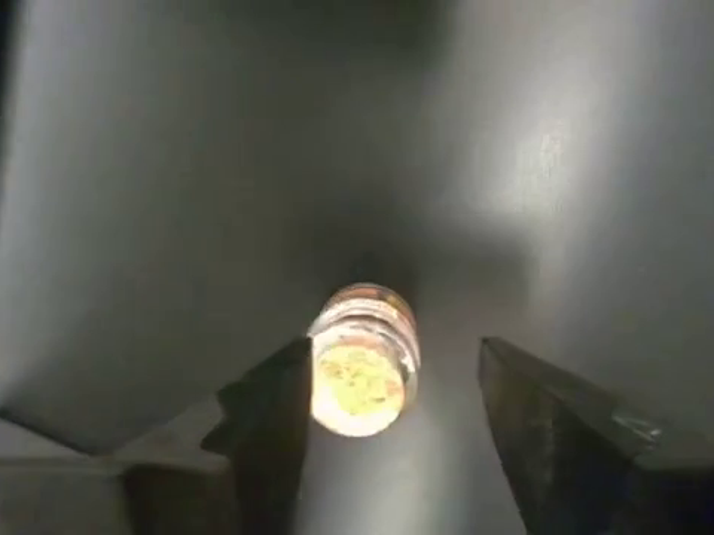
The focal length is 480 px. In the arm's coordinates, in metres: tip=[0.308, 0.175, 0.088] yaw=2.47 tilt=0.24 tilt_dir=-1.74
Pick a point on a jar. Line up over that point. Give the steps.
Jar: at (360, 333)
Going straight down, the gripper lands at: (404, 294)
Error right in the image ~ -0.012 m
Error up in the image ~ -0.006 m
Image right, in the arm's axes = (cos(yaw), sin(yaw)) = (cos(2.47), sin(2.47)) = (-0.783, 0.622)
Image up, in the arm's axes = (-sin(yaw), cos(yaw)) = (-0.622, -0.783)
Move = error right * image right + error up * image up = -0.012 * (-0.783, 0.622) + (-0.006) * (-0.622, -0.783) = (0.013, -0.003) m
Goal = tip + move = (0.308, 0.175) + (0.013, -0.003) = (0.321, 0.172) m
Length of the move = sqrt(0.013**2 + (-0.003)**2) = 0.013 m
Lined up before moving (within 0.02 m)? 0.013 < 0.02, so yes
